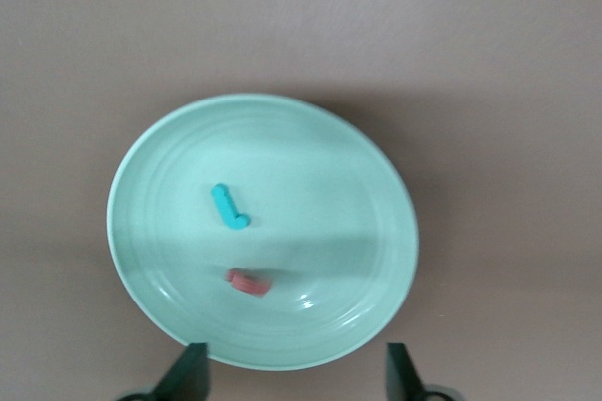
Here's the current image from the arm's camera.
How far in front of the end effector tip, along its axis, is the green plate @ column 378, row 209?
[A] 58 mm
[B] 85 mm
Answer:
B
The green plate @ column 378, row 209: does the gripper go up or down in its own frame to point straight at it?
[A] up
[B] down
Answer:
A
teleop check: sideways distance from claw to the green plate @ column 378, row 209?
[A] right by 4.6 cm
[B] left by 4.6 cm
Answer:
A
